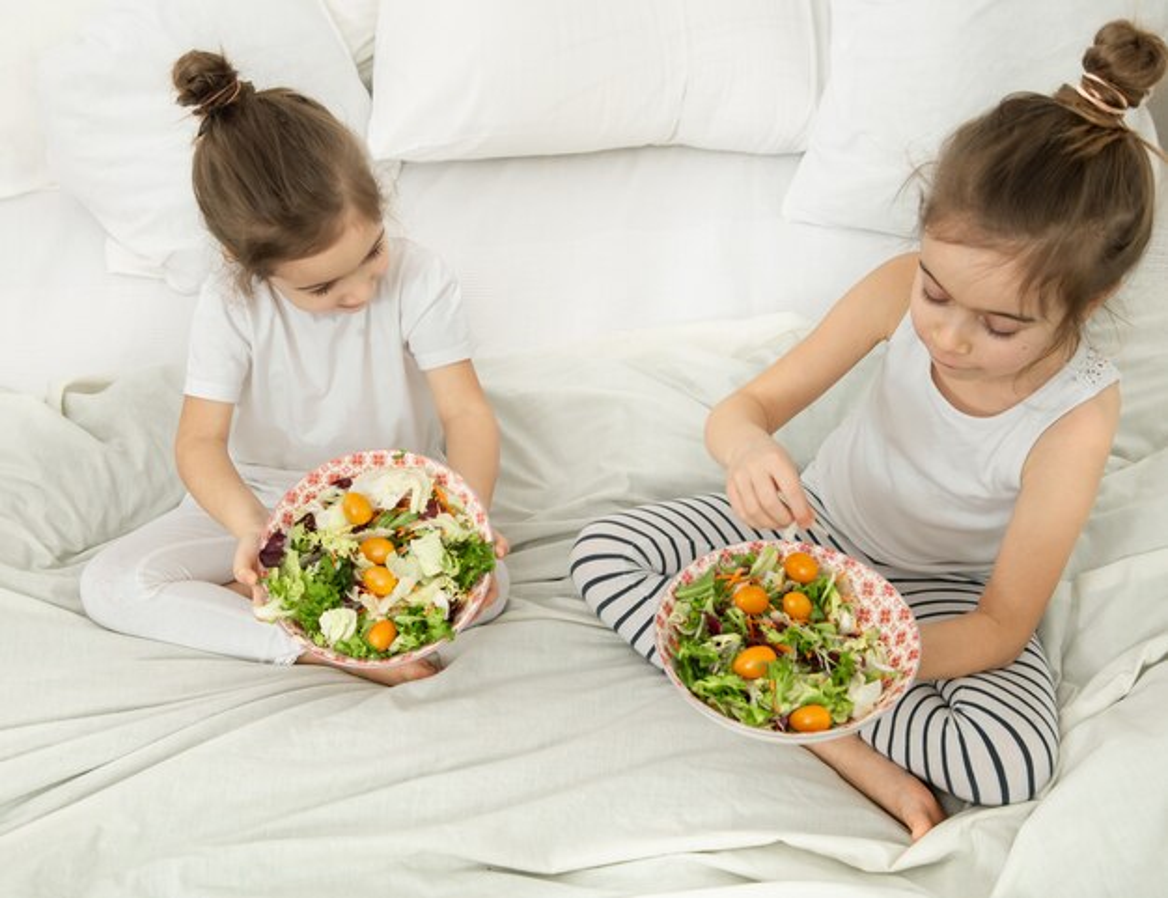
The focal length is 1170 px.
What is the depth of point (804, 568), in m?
1.11
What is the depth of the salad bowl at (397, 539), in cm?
113.9
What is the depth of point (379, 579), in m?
1.11
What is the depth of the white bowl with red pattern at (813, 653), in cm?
109.8
